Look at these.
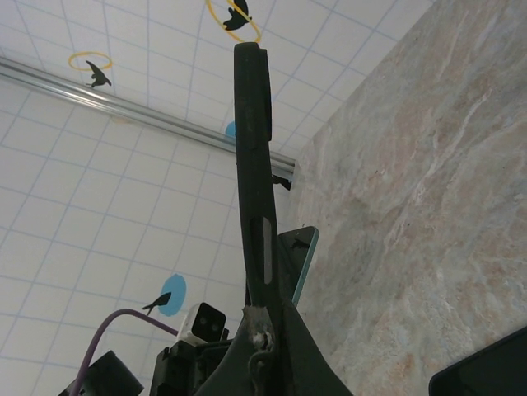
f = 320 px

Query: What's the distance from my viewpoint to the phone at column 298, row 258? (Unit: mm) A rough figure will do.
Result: 337
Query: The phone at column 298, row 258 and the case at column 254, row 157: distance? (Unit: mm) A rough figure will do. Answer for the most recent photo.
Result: 257
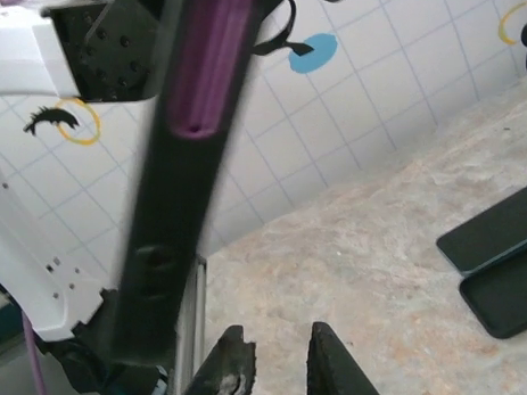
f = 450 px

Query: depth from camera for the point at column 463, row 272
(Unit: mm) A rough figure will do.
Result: 428
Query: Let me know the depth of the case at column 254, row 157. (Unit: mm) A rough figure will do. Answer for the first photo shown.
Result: 93
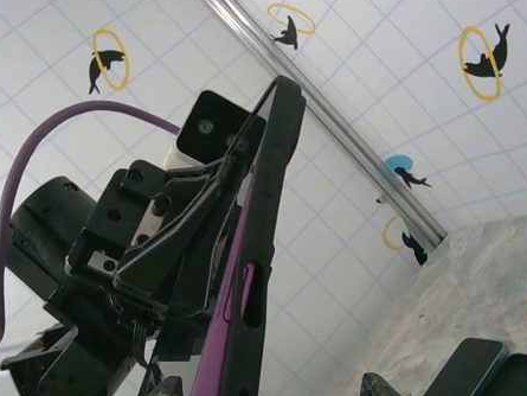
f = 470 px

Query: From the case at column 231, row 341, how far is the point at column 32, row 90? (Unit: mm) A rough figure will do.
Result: 812
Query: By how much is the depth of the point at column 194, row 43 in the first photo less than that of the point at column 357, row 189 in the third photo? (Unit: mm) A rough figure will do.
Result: 363
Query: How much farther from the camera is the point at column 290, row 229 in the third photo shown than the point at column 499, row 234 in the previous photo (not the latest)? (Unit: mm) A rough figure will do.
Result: 433
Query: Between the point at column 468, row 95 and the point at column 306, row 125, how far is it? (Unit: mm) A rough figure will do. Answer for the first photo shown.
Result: 421
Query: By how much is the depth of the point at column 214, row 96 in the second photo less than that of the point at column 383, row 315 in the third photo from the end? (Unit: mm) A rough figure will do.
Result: 265
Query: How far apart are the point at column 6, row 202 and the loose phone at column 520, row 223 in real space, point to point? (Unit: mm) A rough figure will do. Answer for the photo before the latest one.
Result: 492
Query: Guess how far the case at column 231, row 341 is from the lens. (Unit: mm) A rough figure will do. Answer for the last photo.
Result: 107
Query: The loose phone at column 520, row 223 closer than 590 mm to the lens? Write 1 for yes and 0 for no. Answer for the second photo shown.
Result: 1
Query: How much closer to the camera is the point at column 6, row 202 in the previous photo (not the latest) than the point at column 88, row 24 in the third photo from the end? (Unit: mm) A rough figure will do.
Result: 154
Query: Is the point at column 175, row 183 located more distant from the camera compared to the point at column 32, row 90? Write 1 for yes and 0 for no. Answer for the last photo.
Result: 0
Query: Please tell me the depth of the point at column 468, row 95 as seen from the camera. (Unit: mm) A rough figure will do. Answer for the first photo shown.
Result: 301
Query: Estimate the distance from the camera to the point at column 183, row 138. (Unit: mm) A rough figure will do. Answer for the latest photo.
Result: 272
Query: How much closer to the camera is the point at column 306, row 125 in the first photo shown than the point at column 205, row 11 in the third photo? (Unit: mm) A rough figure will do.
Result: 198
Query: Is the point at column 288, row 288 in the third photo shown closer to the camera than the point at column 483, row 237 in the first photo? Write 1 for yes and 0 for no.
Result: 0
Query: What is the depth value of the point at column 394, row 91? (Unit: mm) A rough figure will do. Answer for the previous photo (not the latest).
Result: 746
